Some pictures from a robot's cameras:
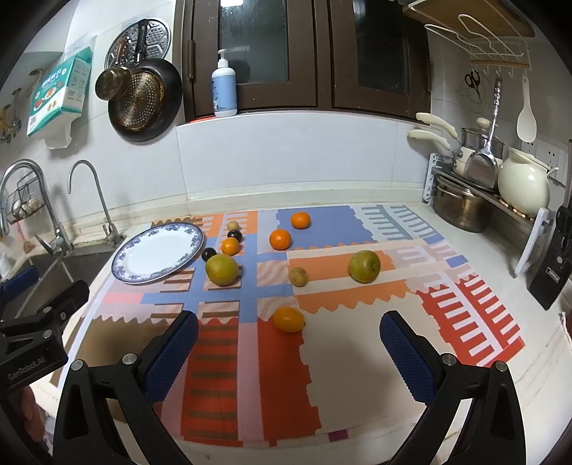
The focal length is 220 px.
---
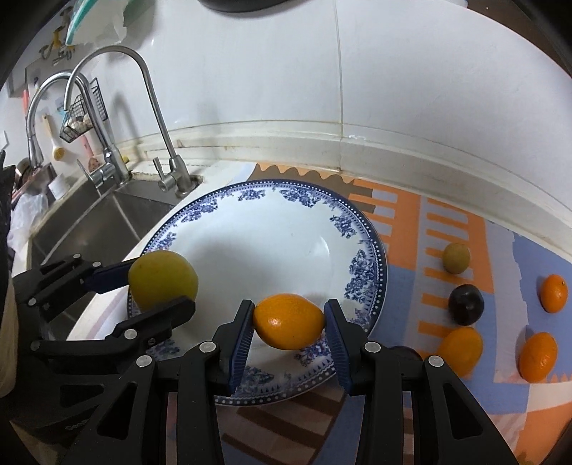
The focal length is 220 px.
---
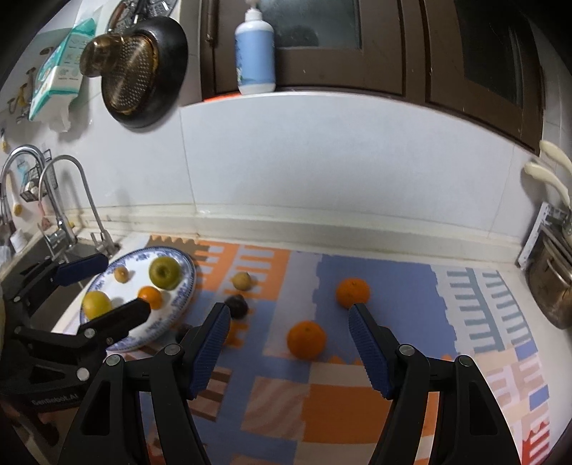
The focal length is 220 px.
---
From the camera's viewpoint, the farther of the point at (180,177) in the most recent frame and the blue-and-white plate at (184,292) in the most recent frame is the point at (180,177) in the most recent frame.
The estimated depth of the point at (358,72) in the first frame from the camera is 460 millimeters.
